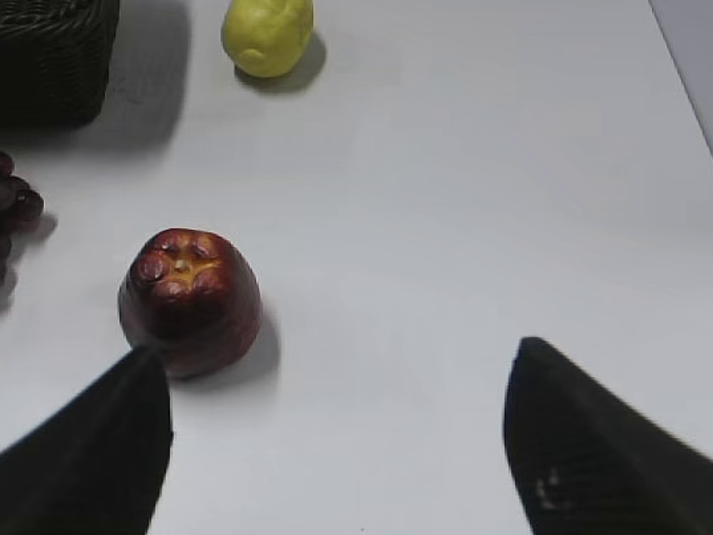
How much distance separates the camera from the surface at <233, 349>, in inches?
13.1

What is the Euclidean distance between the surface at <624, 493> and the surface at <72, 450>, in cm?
6.8

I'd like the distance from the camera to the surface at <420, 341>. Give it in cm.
38.0

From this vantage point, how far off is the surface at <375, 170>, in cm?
45.6

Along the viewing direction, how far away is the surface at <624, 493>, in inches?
3.0

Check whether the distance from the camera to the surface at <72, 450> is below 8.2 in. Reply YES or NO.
YES

